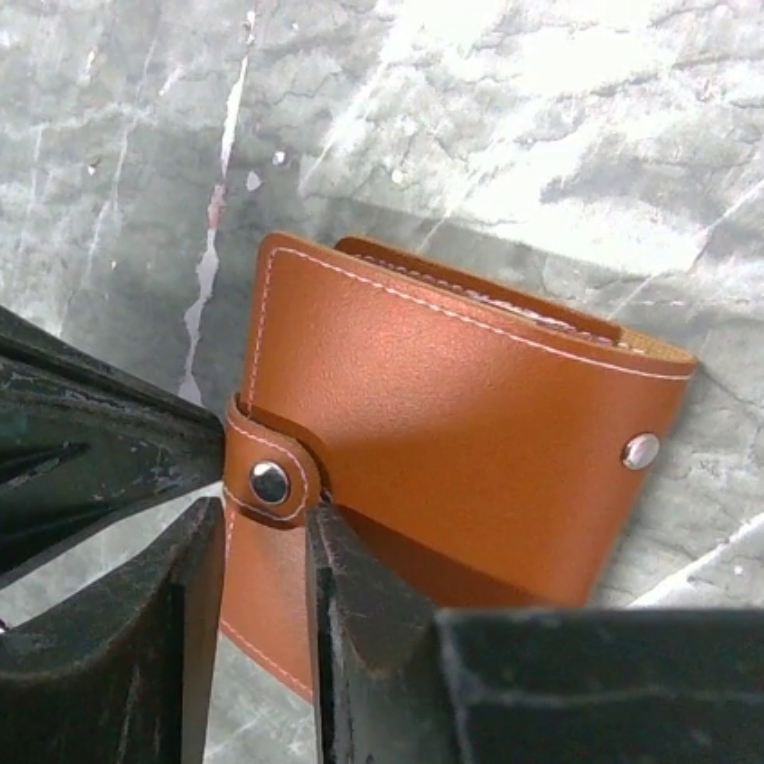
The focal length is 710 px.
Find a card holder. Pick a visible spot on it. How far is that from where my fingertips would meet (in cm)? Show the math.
Where the fingertips would meet: pixel (276, 508), depth ≈ 14.9 cm
Card holder: pixel (481, 423), depth ≈ 12.2 cm
Forward = object depth - fingertip depth = 12.2 - 14.9 = -2.7 cm
Right of the fingertips ≈ 3.6 cm
Down from the fingertips ≈ -1.8 cm
Distance = sqrt(forward^2 + right^2 + down^2) = sqrt((-2.7)^2 + 3.6^2 + (-1.8)^2) = 4.8 cm
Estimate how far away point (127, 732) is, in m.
0.071
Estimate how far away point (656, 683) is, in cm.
3.2
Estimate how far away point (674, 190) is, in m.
0.113
